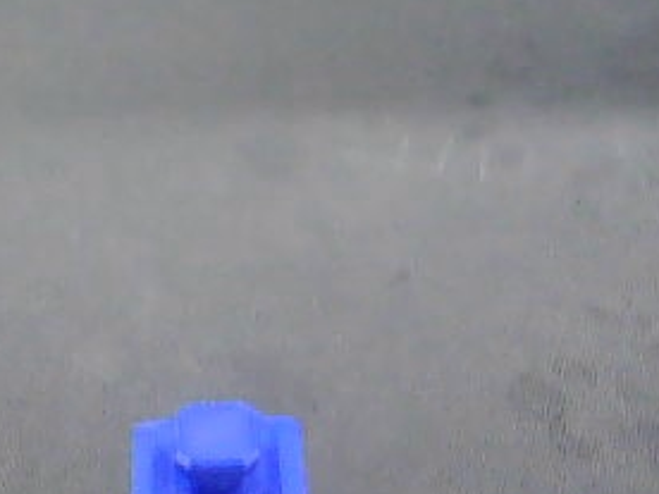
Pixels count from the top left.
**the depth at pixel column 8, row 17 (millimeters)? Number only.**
664

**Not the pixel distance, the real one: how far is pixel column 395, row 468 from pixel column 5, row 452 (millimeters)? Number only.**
136

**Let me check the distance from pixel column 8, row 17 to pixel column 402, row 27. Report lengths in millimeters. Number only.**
220

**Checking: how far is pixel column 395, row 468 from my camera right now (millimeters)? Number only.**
408

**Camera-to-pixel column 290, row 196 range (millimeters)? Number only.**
538

